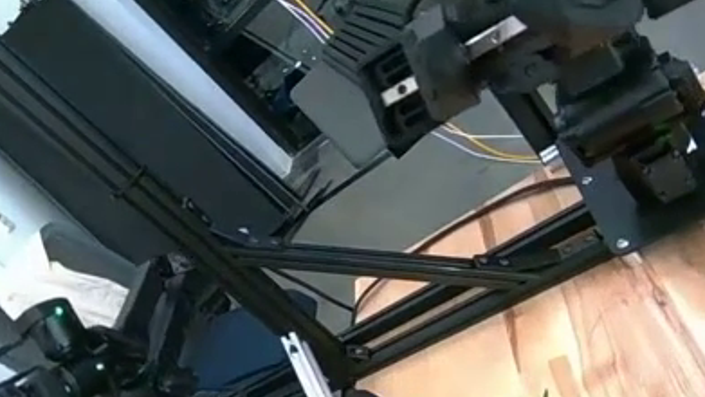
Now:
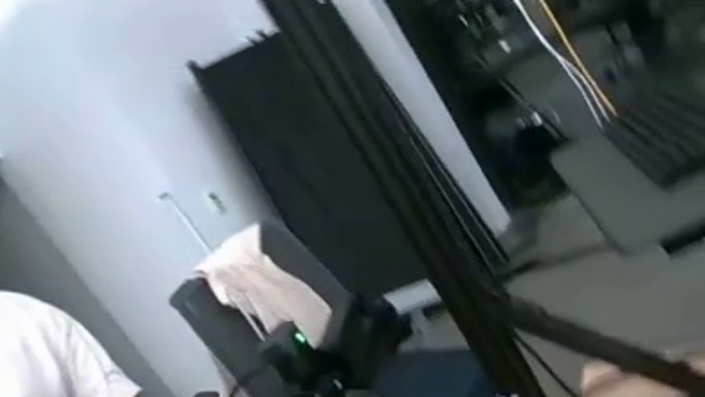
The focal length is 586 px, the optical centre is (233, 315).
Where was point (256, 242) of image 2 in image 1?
[43, 251]
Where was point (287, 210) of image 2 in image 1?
[80, 209]
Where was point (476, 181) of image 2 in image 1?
[252, 133]
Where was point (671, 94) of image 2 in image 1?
[367, 13]
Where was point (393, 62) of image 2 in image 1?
[139, 37]
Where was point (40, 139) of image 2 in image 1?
out of view
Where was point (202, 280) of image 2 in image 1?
out of view
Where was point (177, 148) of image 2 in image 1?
out of view
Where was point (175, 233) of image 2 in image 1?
out of view
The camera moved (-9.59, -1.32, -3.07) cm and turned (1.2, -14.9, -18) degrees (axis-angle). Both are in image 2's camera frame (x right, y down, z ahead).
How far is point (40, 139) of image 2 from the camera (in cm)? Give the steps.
In image 1: out of view, so can't triangulate
Estimated depth ~ 334.7 cm
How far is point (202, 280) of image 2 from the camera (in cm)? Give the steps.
In image 1: out of view, so can't triangulate
Estimated depth ~ 162.0 cm
